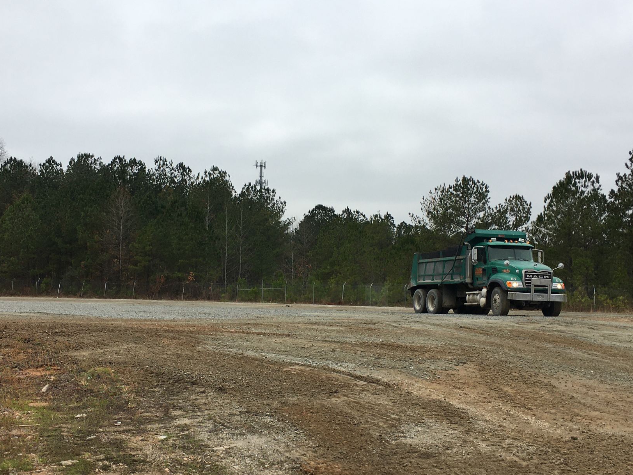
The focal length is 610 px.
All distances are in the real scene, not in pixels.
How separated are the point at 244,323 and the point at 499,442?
38.6 feet

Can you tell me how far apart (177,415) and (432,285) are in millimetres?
21601

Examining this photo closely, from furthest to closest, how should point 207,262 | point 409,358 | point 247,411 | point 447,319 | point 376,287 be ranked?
point 207,262 > point 376,287 > point 447,319 > point 409,358 > point 247,411

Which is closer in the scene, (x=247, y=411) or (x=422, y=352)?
(x=247, y=411)

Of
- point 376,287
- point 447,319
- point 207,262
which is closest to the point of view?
point 447,319

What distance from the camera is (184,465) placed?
4489 millimetres

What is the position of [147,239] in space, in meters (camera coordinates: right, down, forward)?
(-14.90, 0.18, 52.82)

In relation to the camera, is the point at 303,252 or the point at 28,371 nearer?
the point at 28,371

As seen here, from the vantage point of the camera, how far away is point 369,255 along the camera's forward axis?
51493 mm

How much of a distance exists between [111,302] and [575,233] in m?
29.8

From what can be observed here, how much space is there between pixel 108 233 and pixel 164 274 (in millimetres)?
6326

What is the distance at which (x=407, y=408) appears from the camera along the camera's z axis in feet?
21.3

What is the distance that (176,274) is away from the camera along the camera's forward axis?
2135 inches

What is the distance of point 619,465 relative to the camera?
4920 mm

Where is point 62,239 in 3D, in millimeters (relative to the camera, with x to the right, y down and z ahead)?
(-23957, 190, 56397)

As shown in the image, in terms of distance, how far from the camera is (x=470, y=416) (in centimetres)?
627

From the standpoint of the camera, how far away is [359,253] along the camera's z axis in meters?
52.2

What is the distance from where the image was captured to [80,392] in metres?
6.97

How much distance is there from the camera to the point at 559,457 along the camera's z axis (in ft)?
16.6

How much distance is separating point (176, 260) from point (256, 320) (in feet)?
126

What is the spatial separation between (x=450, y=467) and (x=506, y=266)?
1843cm

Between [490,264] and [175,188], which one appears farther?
[175,188]

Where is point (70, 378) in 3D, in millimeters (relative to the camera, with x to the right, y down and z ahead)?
(-3225, 1849, 7836)
